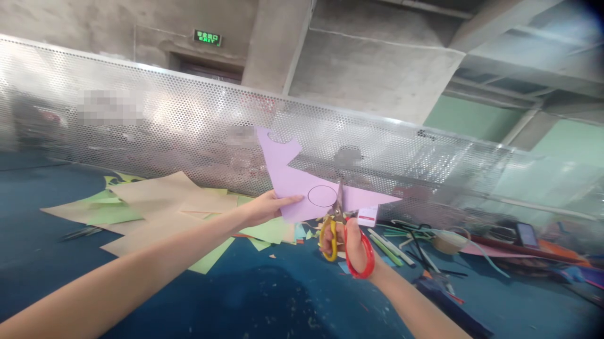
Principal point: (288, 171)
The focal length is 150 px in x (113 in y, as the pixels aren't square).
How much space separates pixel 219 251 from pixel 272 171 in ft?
0.807

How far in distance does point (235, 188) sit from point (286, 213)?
39.1 centimetres

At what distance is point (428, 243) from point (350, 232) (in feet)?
1.824

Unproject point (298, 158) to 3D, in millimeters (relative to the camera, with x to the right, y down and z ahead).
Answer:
(68, -115, 985)

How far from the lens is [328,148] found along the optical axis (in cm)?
100.5

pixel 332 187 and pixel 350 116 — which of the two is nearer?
pixel 332 187

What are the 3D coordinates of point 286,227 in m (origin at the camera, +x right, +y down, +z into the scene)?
(-0.006, 0.212, 0.427)

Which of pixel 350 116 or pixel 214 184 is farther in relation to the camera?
pixel 350 116

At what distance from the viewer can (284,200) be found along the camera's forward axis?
27.2 centimetres

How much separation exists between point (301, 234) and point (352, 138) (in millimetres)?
851

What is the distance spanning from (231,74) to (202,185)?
2.228 m

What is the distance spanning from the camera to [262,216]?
260 mm

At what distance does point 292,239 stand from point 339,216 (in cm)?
19.1

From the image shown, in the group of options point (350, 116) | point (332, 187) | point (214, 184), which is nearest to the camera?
point (332, 187)

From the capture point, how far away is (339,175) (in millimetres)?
1064

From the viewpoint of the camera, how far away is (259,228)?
1.314 ft

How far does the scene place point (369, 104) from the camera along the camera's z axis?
6.389 feet

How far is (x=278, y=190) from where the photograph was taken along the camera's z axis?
292 mm

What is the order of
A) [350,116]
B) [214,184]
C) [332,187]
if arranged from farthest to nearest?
[350,116]
[214,184]
[332,187]

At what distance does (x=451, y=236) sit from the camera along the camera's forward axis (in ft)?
1.579

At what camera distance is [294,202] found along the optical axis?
0.917 ft

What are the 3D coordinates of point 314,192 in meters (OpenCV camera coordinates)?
(0.052, 0.057, 0.296)
